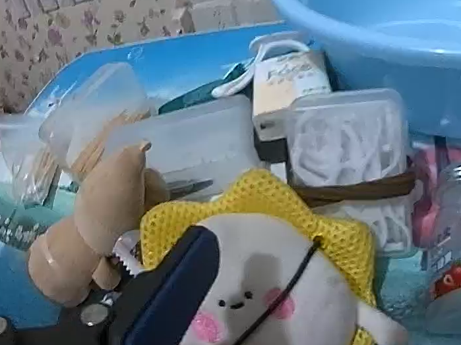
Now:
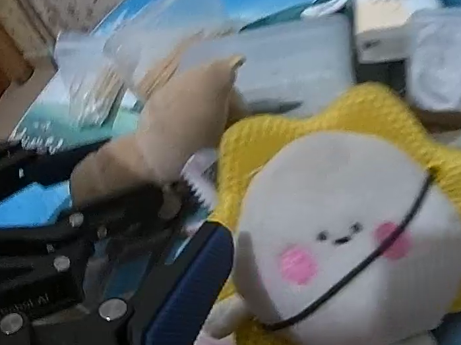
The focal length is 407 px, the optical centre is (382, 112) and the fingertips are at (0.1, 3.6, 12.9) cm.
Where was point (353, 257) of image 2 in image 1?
[248, 318]
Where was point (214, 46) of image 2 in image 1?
[134, 129]
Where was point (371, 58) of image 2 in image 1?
[268, 137]
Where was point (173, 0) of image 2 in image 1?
[96, 84]
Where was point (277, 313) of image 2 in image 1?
out of view
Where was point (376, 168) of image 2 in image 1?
[267, 242]
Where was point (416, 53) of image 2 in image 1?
[296, 137]
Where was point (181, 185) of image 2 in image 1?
[115, 260]
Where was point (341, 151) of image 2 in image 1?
[236, 229]
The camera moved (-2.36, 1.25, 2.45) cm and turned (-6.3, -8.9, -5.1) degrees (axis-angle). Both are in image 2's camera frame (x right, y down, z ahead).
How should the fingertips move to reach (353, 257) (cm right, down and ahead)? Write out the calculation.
Match in image 1: (248, 318)
Lens distortion: too large to triangulate
Estimated depth ≈ 11.0 cm
Right of the camera ≈ -0.8 cm
Down from the camera ≈ 4.1 cm
From the fingertips = (right, down, depth) - fingertips = (-0.8, 4.1, 11.0) - (0.1, 3.6, 12.9) = (-0.9, 0.5, -1.9) cm
Between the fingers? yes
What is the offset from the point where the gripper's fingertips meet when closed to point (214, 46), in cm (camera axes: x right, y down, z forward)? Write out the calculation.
Match in image 1: (134, 129)
Lens distortion: too large to triangulate
Estimated depth ≈ 24.1 cm
Right of the camera ≈ -10.7 cm
Down from the camera ≈ -4.2 cm
From the fingertips = (right, down, depth) - fingertips = (-10.7, -4.2, 24.1) - (0.1, 3.6, 12.9) = (-10.8, -7.8, 11.2) cm
Between the fingers? no
